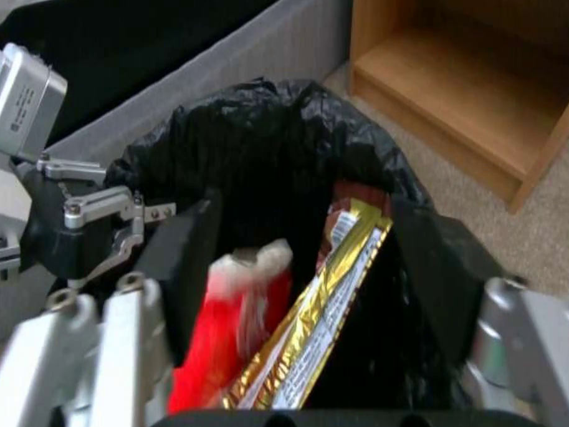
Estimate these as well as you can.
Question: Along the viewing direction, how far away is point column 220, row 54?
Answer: Around 53.3 centimeters.

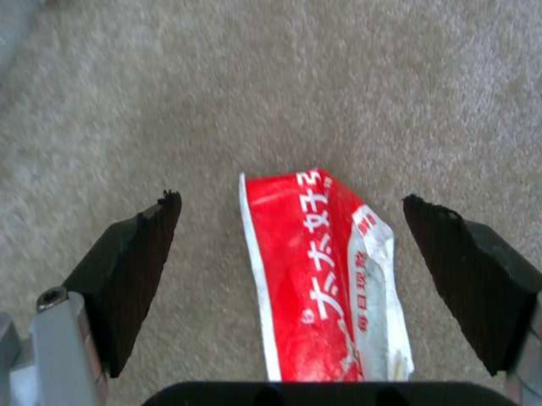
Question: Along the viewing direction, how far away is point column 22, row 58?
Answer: Around 19.9 centimeters.

